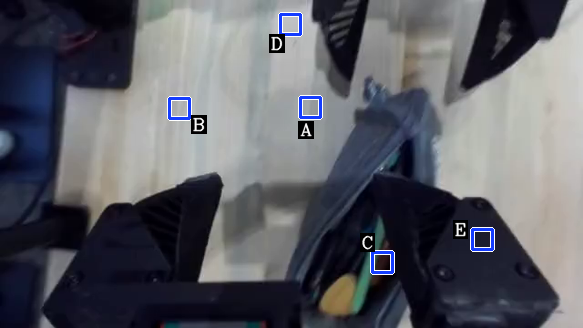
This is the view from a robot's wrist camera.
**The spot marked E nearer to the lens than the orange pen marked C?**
Yes.

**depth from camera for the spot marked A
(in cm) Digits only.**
34.7

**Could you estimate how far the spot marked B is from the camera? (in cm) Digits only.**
35.7

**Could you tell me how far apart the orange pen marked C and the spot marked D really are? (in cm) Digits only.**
25.6

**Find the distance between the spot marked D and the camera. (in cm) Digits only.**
35.1

